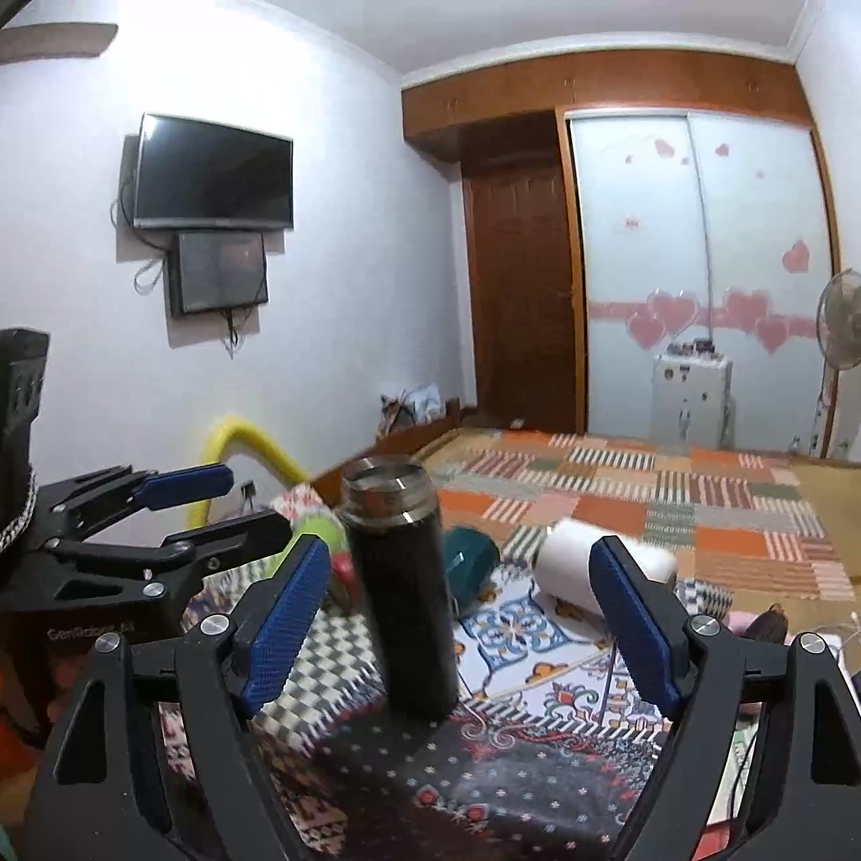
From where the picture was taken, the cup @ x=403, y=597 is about 237 mm away.
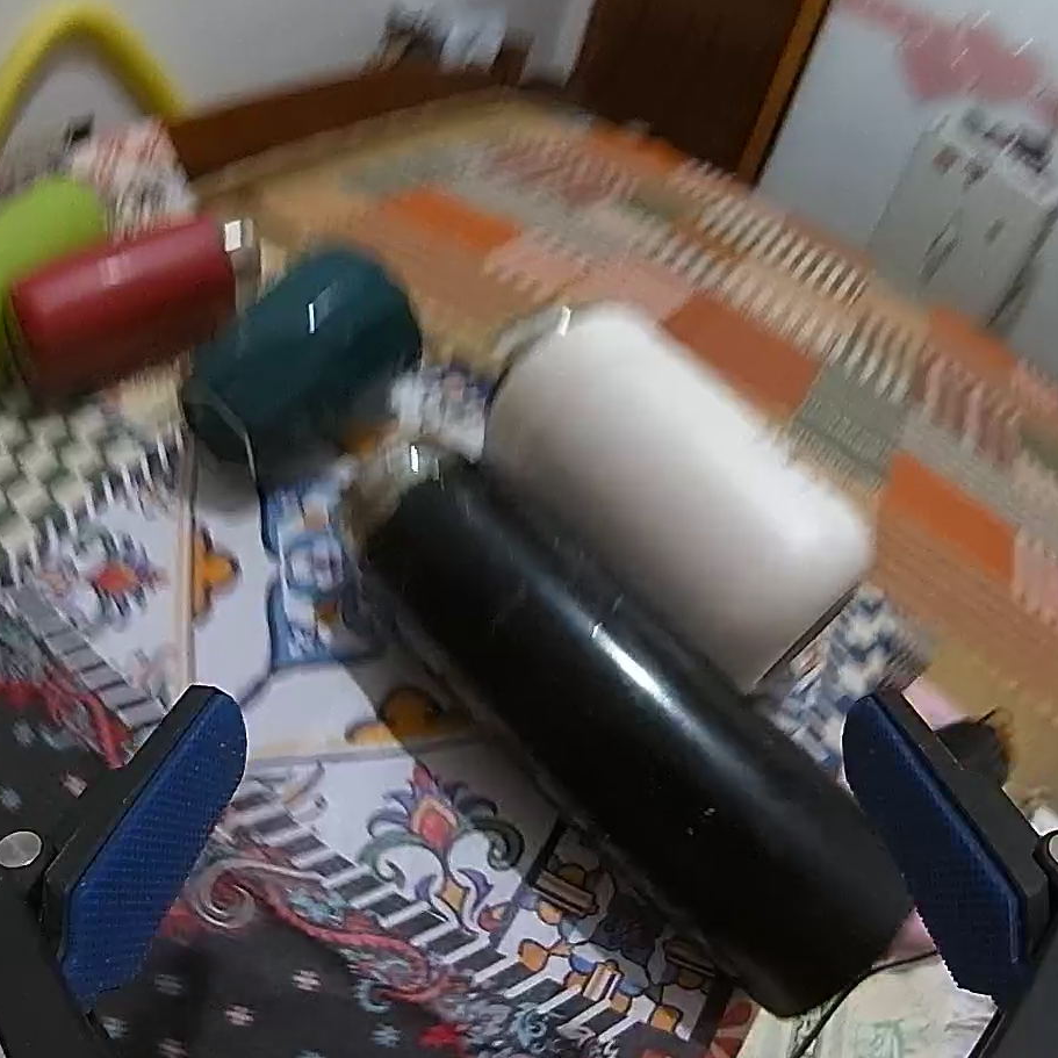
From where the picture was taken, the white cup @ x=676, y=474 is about 217 mm away.
